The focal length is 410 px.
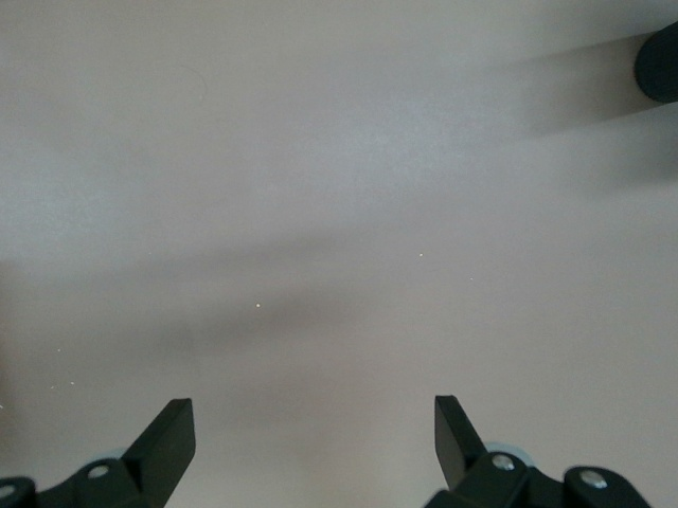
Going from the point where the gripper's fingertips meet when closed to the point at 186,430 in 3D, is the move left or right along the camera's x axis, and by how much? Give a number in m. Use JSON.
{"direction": "left", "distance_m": 0.047}

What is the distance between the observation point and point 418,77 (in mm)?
546

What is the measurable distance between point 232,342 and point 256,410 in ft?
0.37

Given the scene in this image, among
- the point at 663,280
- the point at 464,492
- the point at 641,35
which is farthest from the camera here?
the point at 663,280

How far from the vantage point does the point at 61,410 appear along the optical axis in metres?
0.63

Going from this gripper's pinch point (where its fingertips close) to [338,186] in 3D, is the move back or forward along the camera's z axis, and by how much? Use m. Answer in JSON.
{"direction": "forward", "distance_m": 0.407}

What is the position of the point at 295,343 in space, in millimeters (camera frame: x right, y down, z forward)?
(-69, 130, 608)

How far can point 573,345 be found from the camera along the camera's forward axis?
0.60m

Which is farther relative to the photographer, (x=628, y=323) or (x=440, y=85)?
(x=628, y=323)

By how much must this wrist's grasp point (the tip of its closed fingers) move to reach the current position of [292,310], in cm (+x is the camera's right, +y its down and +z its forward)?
(-6.0, 2.1, 43.6)

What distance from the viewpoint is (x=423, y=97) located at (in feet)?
1.81

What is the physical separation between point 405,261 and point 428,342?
0.13m

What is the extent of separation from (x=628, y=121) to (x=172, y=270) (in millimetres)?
670

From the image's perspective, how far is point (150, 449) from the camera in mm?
117

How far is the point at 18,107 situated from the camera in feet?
1.82

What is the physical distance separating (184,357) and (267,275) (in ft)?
0.59

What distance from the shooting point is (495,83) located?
1.793 ft

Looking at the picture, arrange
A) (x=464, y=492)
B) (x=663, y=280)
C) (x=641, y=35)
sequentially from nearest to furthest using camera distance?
(x=464, y=492)
(x=641, y=35)
(x=663, y=280)

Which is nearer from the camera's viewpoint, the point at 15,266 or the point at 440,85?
the point at 440,85

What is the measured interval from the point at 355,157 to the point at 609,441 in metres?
0.59

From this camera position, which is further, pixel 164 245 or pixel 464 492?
pixel 164 245

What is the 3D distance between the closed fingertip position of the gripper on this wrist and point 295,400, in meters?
0.49

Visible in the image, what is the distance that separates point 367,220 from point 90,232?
396 mm

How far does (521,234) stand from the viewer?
0.58 m

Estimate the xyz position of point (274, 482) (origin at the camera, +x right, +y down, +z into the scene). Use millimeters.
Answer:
(-106, 359, 645)

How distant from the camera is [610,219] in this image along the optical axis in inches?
22.60

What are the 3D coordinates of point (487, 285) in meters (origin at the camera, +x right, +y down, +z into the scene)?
(0.211, 0.043, 0.591)
